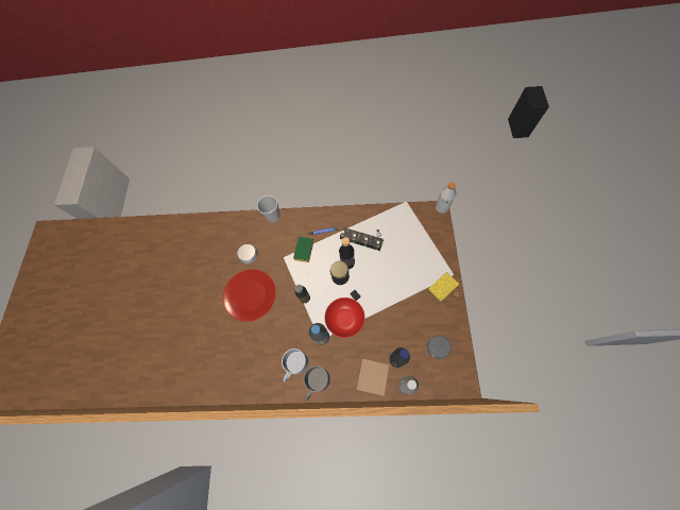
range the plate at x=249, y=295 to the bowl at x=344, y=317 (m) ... 0.41
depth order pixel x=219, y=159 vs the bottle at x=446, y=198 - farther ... pixel x=219, y=159
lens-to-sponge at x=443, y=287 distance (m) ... 1.34
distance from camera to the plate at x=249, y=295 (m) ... 1.40
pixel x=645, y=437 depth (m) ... 1.77
